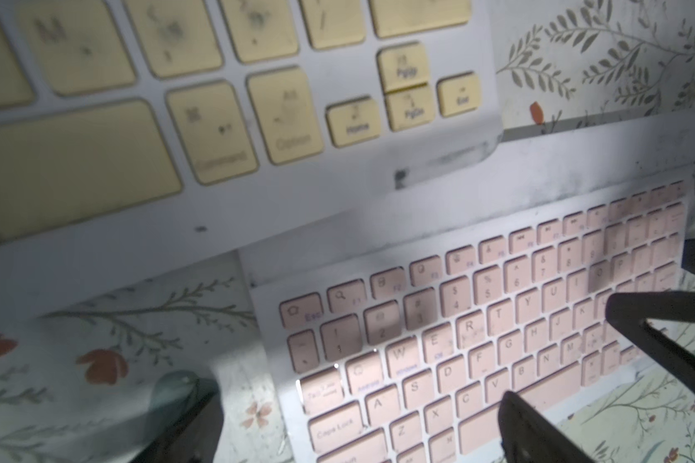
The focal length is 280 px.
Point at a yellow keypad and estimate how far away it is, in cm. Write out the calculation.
Location: (172, 23)
Endpoints: (141, 44), (209, 21)
Apparent size = √((209 - 141)² + (44 - 21)²) = 72 px
Actual size ≈ 1.4 cm
Depth = focal length · actual size / apparent size = 280 · 1.4 / 72 = 5.4 cm
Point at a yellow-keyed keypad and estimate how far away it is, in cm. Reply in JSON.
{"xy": [69, 32], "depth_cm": 5.1}
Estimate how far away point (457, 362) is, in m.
0.126
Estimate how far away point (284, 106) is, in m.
0.065
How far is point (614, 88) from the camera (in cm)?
13.4
